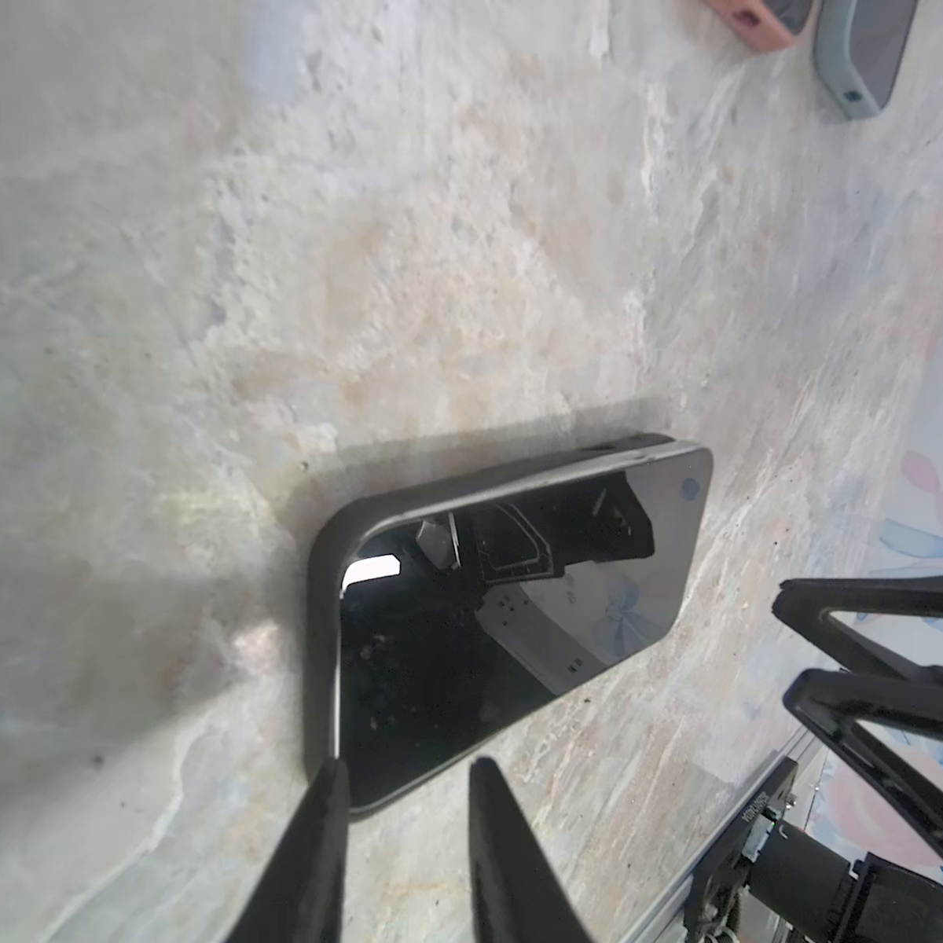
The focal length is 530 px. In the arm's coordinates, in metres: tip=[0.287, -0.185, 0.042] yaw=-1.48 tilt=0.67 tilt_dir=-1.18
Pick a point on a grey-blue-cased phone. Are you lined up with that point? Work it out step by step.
Grey-blue-cased phone: pixel (863, 49)
Spot straight below the gripper: (336, 716)
Gap right in the picture: about 0.242 m
Gap up in the picture: about 0.170 m
Picture right, in the arm's axes = (cos(yaw), sin(yaw)) = (cos(-1.48), sin(-1.48)) = (0.091, -0.996)
Picture up, in the arm's axes = (-sin(yaw), cos(yaw)) = (0.996, 0.091)
Move = gap right * picture right + gap up * picture up = 0.242 * (0.091, -0.996) + 0.170 * (0.996, 0.091) = (0.191, -0.226) m
New position = tip + move = (0.287, -0.185) + (0.191, -0.226) = (0.478, -0.411) m
Length of the move = sqrt(0.191^2 + (-0.226)^2) = 0.296 m
Lined up (within 0.02 m)? 0.296 >= 0.02, so no
